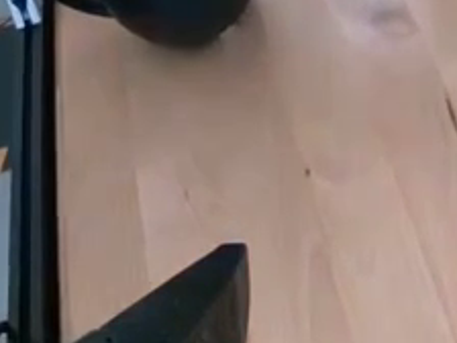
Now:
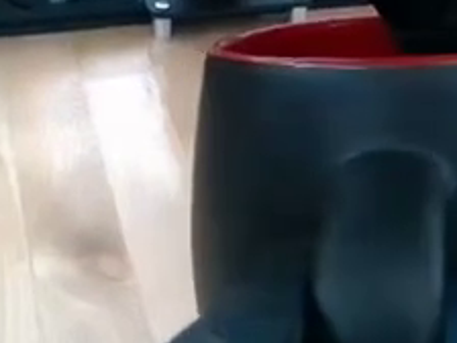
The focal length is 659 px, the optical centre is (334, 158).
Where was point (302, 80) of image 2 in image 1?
moved
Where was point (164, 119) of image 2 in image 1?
out of view
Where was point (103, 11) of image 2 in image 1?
out of view
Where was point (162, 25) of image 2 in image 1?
out of view
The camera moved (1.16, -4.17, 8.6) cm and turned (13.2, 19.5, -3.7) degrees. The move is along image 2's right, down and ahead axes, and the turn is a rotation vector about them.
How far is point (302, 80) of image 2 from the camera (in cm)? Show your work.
Match in image 1: it moved, so can't triangulate
Depth by eye ≈ 11.1 cm
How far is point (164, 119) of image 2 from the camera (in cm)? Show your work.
Match in image 1: out of view, so can't triangulate
Depth by eye ≈ 40.7 cm
